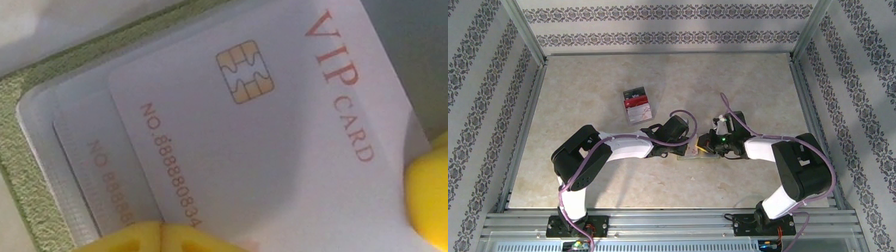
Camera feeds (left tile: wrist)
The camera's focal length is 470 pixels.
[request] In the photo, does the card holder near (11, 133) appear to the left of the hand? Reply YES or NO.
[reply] YES.
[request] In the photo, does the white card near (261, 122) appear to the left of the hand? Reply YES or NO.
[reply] NO.
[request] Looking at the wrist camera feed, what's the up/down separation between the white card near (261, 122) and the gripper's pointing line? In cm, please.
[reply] Nudge it 2.2 centimeters up.
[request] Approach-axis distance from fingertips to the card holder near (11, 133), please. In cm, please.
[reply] Around 1.4 centimeters forward.
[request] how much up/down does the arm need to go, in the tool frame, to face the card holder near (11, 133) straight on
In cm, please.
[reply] Looks like 1.8 centimeters up.
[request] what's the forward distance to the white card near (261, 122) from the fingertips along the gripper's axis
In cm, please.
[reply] Looks like 1.2 centimeters.
